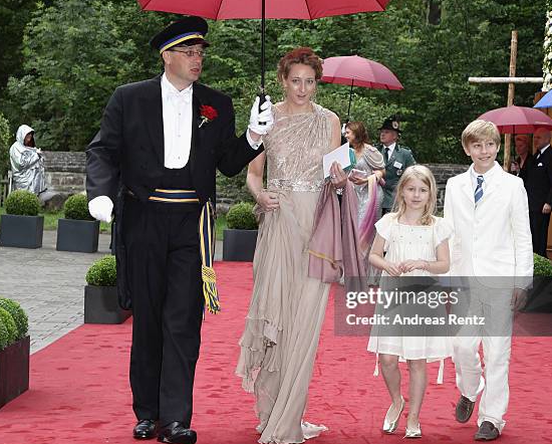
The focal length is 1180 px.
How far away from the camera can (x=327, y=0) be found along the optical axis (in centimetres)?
729

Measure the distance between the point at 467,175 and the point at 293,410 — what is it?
1711mm

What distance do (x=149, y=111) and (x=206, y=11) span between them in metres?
1.33

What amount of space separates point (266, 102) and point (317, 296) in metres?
1.09

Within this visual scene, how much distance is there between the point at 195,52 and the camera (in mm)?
6319

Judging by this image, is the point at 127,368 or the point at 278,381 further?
the point at 127,368

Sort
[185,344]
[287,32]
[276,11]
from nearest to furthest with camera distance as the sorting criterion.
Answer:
[185,344], [276,11], [287,32]

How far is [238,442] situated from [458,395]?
2.16 metres

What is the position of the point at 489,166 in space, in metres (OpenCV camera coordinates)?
(1.22, -0.32, 6.72)

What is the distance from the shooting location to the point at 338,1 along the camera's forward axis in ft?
23.8

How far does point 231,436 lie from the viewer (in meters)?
6.33

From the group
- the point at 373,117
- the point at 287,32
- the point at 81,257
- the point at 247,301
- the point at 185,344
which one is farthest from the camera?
the point at 287,32

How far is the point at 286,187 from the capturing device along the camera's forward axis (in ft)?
21.4

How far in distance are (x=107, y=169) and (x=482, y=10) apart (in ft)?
85.9

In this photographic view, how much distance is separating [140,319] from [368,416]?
1616mm

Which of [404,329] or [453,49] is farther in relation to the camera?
[453,49]

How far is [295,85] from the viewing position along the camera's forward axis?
6474 mm

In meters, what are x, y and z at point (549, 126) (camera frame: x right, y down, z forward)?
(3.83, -1.34, 16.46)

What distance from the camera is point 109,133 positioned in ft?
20.6

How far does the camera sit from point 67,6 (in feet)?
102

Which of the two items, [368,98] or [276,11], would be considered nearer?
[276,11]

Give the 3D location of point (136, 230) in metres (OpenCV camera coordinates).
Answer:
(-0.74, 0.05, 6.24)

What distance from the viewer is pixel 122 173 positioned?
6.32 metres
